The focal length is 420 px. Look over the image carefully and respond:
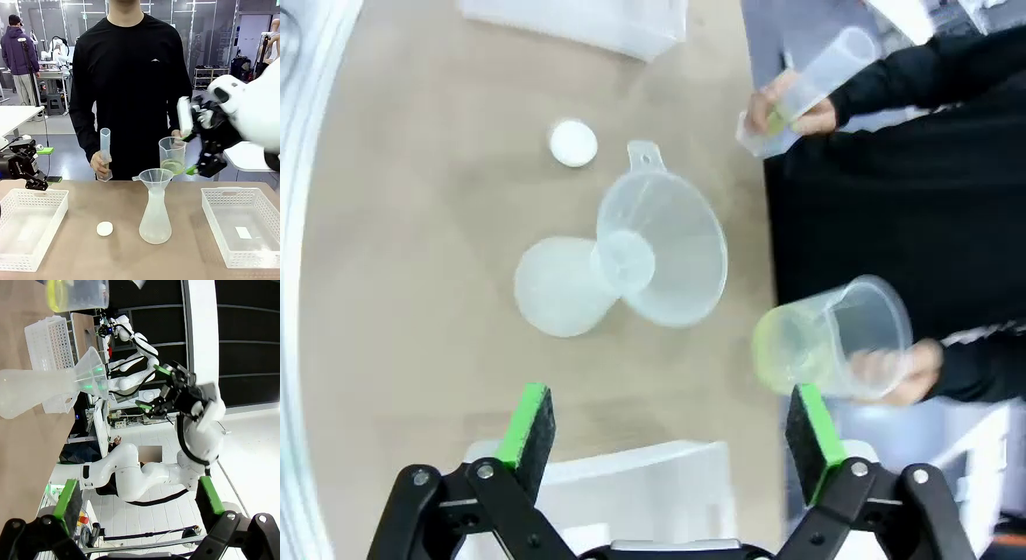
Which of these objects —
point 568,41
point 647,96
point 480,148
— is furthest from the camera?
point 647,96

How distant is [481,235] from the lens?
1.327 ft

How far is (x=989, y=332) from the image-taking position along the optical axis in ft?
1.444

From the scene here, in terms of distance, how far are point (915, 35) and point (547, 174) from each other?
161.5 centimetres

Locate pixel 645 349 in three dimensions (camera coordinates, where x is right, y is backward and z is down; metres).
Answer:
(-0.012, -0.482, 0.074)

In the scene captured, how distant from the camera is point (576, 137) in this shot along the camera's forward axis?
1.499ft

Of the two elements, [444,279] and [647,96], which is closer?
[444,279]

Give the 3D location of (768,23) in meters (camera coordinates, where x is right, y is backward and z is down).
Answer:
(0.650, -2.031, -1.505)

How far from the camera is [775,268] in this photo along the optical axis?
2.026 ft

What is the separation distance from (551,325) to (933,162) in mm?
509

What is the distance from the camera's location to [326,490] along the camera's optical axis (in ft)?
0.946

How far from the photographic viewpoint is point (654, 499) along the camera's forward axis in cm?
46.0

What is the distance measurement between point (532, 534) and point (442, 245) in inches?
14.73

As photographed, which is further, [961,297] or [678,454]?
[961,297]

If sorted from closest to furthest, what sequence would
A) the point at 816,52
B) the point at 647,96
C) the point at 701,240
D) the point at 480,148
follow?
the point at 701,240, the point at 480,148, the point at 647,96, the point at 816,52

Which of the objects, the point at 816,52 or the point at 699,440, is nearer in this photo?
the point at 699,440

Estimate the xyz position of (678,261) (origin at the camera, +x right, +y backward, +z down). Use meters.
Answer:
(0.017, -0.296, -0.016)

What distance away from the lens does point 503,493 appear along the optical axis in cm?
8.4

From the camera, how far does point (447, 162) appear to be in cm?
39.1

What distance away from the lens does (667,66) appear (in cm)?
54.7

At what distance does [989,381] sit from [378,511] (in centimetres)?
71.4

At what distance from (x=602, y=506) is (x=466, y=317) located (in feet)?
0.839

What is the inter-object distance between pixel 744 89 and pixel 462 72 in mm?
430
